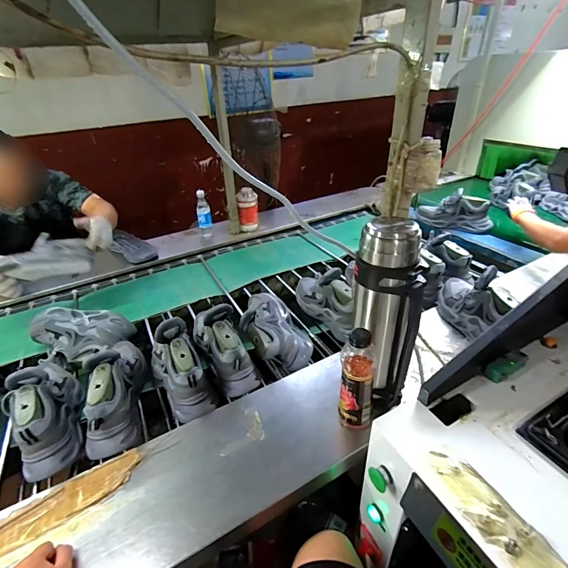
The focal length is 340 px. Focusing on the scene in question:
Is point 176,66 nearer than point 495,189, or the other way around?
point 176,66

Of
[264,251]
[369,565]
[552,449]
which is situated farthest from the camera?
[264,251]

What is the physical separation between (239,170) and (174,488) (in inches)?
22.28

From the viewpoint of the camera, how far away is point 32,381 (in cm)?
69.5

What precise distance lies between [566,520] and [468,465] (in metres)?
0.113

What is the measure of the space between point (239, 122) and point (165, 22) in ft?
1.939

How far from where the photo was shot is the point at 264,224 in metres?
1.567

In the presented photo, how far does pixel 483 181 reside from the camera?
6.630 feet

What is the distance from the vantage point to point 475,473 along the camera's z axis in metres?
0.470

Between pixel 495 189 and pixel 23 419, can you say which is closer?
pixel 23 419

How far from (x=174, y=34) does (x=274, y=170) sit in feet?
2.231

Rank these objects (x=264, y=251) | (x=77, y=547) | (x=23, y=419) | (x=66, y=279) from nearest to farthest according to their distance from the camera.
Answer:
1. (x=77, y=547)
2. (x=23, y=419)
3. (x=66, y=279)
4. (x=264, y=251)

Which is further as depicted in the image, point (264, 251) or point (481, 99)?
point (481, 99)

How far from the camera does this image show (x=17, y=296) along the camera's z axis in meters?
1.070

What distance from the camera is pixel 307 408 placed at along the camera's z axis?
2.467ft

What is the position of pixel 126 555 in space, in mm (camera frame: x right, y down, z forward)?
(-247, 424, 524)

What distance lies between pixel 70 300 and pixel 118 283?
16.5 centimetres

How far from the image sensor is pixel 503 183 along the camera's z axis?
1755 mm

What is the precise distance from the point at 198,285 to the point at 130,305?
233mm

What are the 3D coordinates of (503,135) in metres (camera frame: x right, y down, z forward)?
(1.245, -0.838, 1.899)

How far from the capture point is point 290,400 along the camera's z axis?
76.8 centimetres

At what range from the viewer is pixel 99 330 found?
916 mm

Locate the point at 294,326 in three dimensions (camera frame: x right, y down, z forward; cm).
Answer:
(2.9, 12.1, 94.4)
